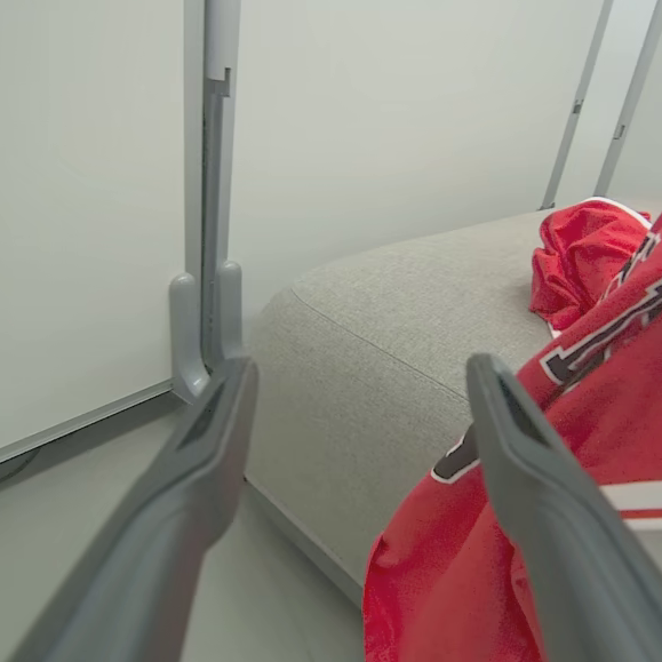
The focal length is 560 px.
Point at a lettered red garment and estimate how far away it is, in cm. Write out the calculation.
Pixel: (595, 230)
Edge pixels: (533, 311), (614, 201)
Span in the image = √((614 - 533)² + (311 - 201)²) = 137 px
True span ≈ 11.0 cm
Distance from the camera = focal length × true span / span in the image = 560 × 11.0 / 137 = 45.0 cm
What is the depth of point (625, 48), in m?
1.28
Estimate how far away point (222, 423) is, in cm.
8.6
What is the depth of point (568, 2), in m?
1.19
